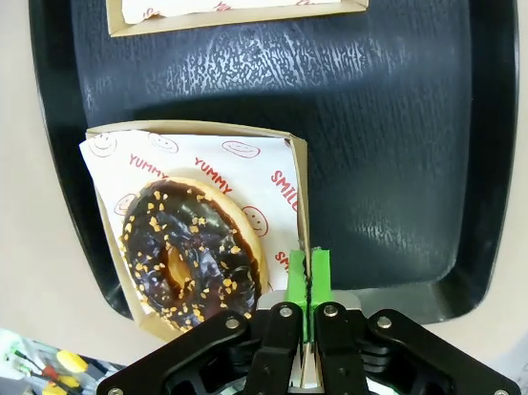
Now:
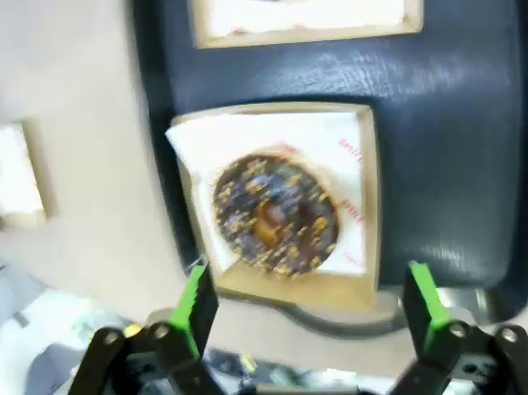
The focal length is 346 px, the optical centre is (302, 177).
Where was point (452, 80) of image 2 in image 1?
[394, 64]
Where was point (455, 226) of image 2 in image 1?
[402, 221]
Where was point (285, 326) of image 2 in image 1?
hidden
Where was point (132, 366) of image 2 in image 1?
on the gripper
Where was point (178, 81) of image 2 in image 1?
[87, 77]
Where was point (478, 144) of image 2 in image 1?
[424, 132]
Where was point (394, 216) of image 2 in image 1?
[335, 214]
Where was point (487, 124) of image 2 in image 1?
[433, 111]
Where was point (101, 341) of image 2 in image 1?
on the gripper
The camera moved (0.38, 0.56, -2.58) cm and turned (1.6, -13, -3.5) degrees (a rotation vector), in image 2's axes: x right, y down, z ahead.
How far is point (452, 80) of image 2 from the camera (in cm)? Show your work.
Same point in image 1: (394, 64)
Lens distortion: too large to triangulate
Estimated depth ≈ 19.6 cm
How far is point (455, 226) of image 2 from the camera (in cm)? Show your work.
Same point in image 1: (402, 221)
Lens distortion: too large to triangulate
Estimated depth ≈ 22.7 cm
